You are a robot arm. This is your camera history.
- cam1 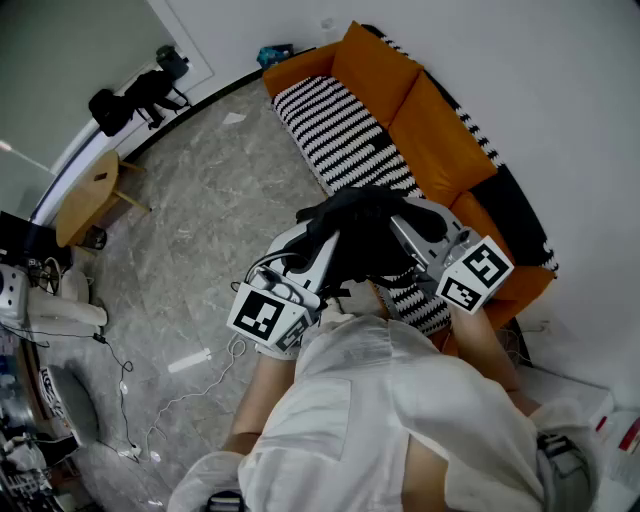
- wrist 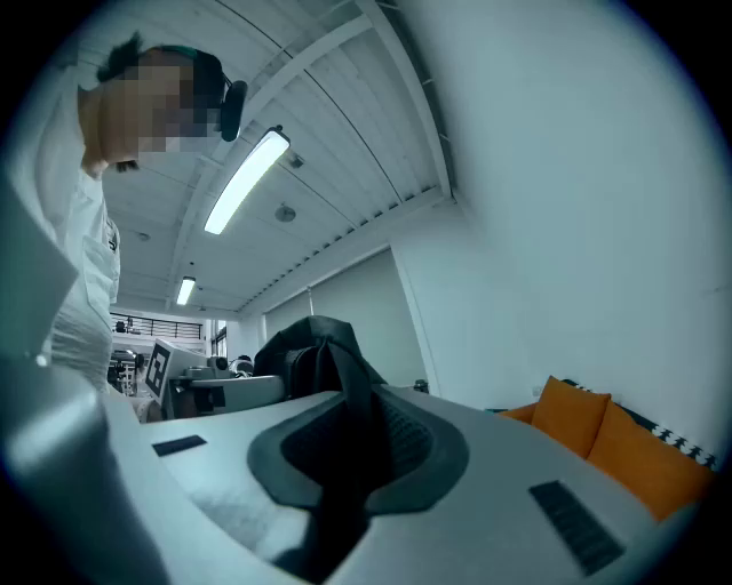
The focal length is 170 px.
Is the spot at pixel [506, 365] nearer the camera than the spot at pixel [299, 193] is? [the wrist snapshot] Yes
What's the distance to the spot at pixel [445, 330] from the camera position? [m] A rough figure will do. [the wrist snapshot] 1.7 meters
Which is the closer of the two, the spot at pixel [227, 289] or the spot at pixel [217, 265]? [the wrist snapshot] The spot at pixel [217, 265]
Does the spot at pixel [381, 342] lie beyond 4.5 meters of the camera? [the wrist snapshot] No
